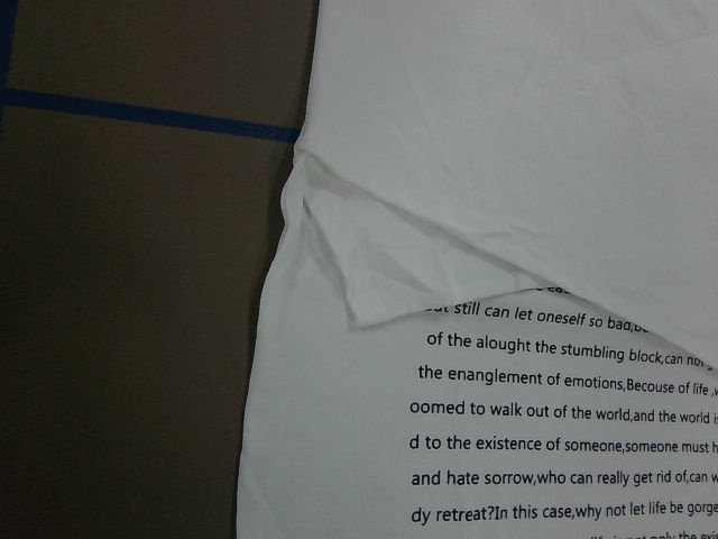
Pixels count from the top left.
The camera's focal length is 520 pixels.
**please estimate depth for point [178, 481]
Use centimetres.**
29.3 cm.

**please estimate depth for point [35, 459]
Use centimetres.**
27.4 cm.

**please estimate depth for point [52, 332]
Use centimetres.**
28.4 cm.

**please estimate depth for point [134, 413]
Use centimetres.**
29.1 cm.

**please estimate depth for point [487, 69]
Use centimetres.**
39.3 cm.

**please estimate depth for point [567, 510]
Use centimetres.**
36.3 cm.

